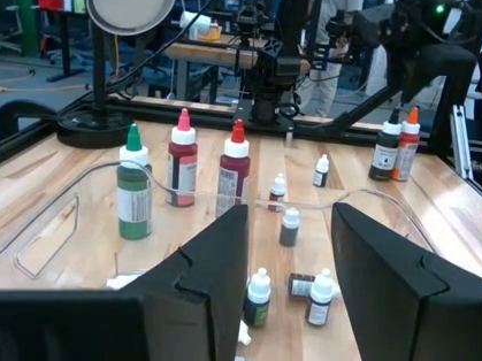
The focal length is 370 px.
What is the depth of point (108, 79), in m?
0.716
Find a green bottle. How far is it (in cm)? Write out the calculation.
Pixel: (132, 178)
Endpoints: (134, 124), (134, 239)
Span in the image = 239 - 124 = 115 px
Actual span: about 12.2 cm
Depth = focal length * actual span / span in the image = 370 * 12.2 / 115 = 39.3 cm
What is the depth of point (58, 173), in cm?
51.1
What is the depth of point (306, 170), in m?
0.623
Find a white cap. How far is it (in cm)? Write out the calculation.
Pixel: (260, 290)
Endpoints: (258, 268), (258, 302)
Span in the image = 302 - 268 = 34 px
Actual span: about 2.6 cm
Depth = focal length * actual span / span in the image = 370 * 2.6 / 34 = 28.3 cm
